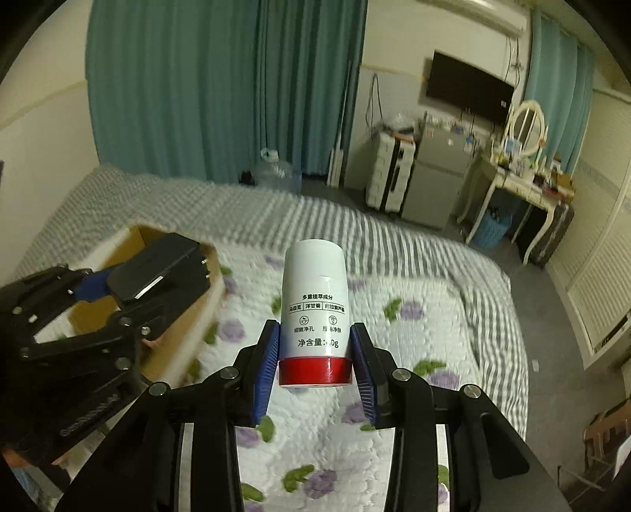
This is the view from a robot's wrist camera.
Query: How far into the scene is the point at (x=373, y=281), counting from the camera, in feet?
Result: approximately 1.4 feet
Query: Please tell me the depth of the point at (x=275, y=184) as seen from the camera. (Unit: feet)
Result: approximately 5.4 feet
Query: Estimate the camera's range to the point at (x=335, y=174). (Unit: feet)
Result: approximately 7.1 feet
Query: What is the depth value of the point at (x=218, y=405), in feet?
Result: approximately 0.2 feet
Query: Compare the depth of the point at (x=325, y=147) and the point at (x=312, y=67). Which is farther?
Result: the point at (x=325, y=147)
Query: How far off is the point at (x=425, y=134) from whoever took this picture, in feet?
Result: approximately 4.5 feet
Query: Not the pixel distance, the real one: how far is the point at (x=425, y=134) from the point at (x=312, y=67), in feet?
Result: approximately 3.6 feet
